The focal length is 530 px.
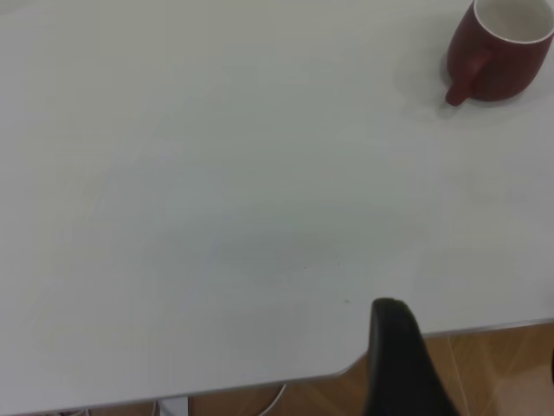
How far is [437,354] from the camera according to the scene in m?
1.535

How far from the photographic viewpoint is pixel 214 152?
0.550 m

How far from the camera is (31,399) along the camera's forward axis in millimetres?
448

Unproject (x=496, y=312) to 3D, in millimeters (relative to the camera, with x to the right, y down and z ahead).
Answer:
(190, 87, 476)

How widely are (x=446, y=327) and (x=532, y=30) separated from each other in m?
0.290

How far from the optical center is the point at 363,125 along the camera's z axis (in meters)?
0.564

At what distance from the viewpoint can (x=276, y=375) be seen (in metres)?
0.455

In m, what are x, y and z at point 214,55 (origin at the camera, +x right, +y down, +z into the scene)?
(-0.078, -0.180, 0.605)

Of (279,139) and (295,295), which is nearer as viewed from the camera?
(295,295)

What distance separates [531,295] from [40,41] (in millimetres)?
587

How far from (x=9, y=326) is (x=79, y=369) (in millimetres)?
77

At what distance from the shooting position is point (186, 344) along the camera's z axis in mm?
466

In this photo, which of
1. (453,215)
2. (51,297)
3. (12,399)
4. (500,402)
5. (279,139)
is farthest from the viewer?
(500,402)

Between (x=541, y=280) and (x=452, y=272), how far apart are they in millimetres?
80

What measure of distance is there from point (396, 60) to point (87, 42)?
0.353 m

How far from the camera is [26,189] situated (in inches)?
20.97

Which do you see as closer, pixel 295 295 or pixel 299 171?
pixel 295 295

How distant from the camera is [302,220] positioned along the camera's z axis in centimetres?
51.6

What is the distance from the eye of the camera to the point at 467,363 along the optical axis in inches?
59.98

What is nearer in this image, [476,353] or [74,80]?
[74,80]

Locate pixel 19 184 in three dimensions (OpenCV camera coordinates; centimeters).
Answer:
(-26.3, -3.0, 53.5)

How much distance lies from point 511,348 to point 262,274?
1290 millimetres

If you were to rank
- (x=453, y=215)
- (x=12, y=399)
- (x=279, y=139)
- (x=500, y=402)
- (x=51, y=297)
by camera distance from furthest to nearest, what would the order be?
1. (x=500, y=402)
2. (x=279, y=139)
3. (x=453, y=215)
4. (x=51, y=297)
5. (x=12, y=399)
